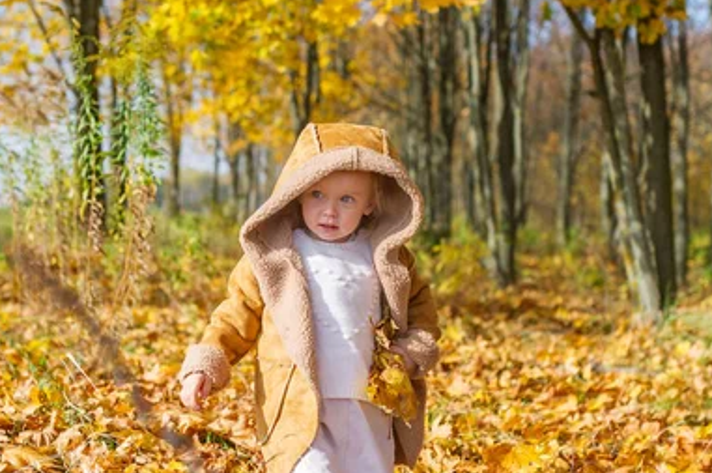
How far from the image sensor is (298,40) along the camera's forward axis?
11.4 meters

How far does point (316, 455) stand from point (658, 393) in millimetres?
3061

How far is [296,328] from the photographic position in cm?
227

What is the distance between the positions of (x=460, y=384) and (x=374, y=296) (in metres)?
2.50

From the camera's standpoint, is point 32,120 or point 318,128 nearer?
point 318,128

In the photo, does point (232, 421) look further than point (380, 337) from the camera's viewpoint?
Yes

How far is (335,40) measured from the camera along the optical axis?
1369cm

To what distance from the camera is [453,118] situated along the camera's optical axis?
42.4 ft

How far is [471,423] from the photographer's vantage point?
397 cm

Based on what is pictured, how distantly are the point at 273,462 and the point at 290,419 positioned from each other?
12 cm

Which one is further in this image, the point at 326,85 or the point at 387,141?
the point at 326,85

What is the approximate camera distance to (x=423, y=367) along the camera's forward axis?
7.96ft

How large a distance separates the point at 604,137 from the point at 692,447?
145 inches

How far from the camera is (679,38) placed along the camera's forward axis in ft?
41.7

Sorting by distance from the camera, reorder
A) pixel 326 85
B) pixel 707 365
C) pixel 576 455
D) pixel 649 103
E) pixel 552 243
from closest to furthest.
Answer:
pixel 576 455
pixel 707 365
pixel 649 103
pixel 326 85
pixel 552 243

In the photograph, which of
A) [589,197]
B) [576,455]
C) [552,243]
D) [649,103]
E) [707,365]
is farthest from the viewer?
[589,197]

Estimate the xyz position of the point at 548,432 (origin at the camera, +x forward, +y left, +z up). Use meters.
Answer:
(3.90, -0.81, -0.83)

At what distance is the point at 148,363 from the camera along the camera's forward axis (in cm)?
465

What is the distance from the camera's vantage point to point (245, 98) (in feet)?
35.8

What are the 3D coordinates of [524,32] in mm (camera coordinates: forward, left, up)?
(14450, -2711, 3292)

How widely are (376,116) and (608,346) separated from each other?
19092 mm

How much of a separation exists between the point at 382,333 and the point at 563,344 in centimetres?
435

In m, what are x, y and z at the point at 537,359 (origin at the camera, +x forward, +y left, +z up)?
(5.69, -1.12, -0.76)
